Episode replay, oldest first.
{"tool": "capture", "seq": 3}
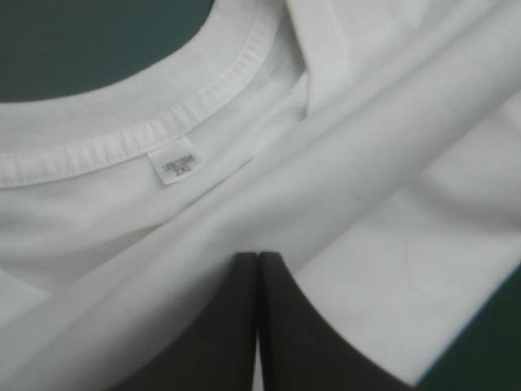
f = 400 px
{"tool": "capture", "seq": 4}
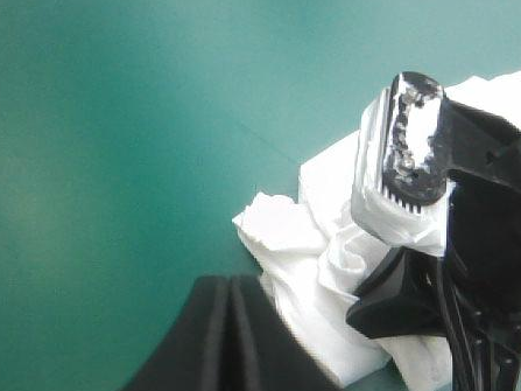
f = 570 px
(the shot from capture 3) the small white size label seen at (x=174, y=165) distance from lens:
134 millimetres
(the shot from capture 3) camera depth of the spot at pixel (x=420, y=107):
152 millimetres
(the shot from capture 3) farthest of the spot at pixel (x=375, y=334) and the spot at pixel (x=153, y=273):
the spot at pixel (x=375, y=334)
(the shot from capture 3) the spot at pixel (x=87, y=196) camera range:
125 millimetres
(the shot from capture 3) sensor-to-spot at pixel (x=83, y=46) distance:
134 millimetres
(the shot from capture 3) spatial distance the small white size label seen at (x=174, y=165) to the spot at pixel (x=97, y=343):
57 millimetres
